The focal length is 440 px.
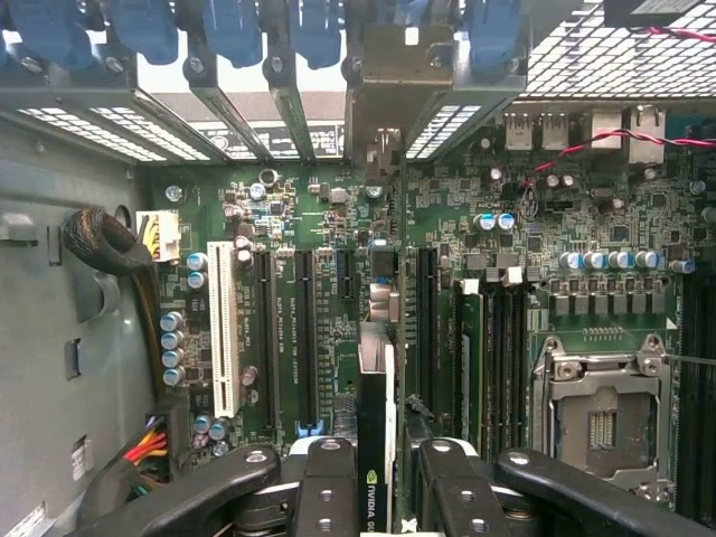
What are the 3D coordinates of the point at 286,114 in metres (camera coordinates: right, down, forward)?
(-0.022, -0.050, 0.138)

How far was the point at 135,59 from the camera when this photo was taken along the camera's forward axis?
0.110m

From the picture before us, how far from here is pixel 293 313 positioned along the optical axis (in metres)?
0.225

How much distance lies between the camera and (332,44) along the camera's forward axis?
104 millimetres

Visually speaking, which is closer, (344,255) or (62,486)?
(62,486)

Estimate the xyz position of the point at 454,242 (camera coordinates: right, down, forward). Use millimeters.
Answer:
(50, -16, 227)

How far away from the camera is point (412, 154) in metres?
0.203

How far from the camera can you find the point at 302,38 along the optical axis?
102 mm

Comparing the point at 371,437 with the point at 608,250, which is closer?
the point at 371,437

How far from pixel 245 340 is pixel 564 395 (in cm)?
16.8

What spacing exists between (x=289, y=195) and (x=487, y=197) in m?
0.101

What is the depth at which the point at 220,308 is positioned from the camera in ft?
0.702

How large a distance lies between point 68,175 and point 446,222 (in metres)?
0.166

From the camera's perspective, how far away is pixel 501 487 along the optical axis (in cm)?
9.4

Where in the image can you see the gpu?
(377, 448)

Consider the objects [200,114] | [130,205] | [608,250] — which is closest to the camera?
[200,114]

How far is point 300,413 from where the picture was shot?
0.742 ft

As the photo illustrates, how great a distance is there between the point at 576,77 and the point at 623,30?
0.126 ft

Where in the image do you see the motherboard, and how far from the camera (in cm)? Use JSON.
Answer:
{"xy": [559, 224], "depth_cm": 22.8}
